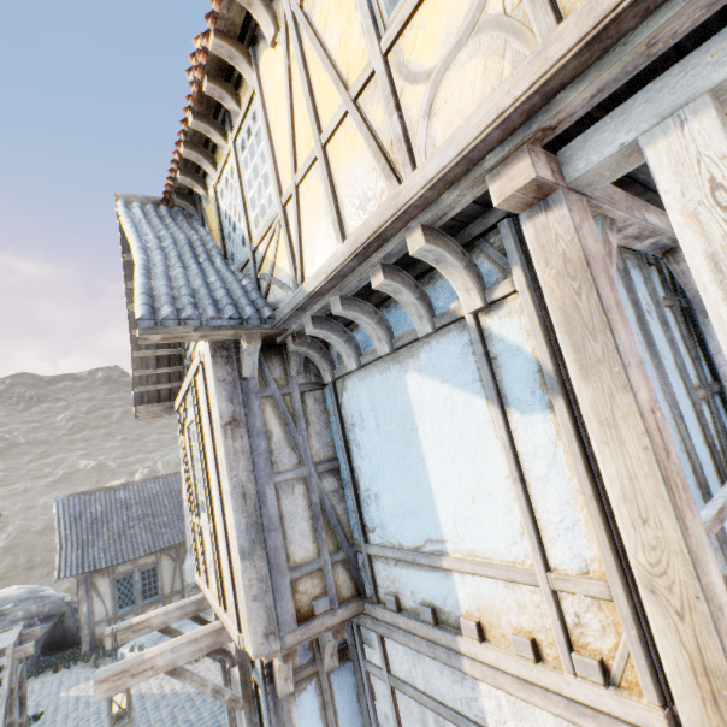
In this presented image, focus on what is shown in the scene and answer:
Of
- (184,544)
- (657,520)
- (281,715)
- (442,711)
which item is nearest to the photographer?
(657,520)

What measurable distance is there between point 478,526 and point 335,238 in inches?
93.4

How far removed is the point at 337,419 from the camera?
416cm

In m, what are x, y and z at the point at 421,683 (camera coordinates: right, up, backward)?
(0.51, -2.81, -3.38)

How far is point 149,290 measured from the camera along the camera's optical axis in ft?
12.0

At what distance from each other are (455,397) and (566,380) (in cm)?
83

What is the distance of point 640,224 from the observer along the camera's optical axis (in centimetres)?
268

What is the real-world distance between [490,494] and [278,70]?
4.11 metres

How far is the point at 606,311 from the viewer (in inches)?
73.2

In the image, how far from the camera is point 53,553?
4132 centimetres

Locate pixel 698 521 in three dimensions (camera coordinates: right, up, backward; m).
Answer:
(1.56, -0.74, -1.78)

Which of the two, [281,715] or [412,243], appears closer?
[412,243]

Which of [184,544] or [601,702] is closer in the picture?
[601,702]

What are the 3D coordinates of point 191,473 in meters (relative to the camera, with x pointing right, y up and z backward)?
(-2.57, -1.65, -5.78)

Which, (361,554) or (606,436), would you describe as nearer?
(606,436)

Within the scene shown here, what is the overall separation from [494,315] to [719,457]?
245 cm

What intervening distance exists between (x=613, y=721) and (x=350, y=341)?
10.2 feet

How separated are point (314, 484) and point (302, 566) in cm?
77

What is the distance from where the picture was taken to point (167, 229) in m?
5.42

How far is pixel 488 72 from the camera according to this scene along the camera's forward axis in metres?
1.84

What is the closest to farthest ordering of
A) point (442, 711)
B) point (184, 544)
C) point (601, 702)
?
point (601, 702) → point (442, 711) → point (184, 544)

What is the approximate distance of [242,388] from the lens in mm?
3963

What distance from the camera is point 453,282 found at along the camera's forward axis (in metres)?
2.62
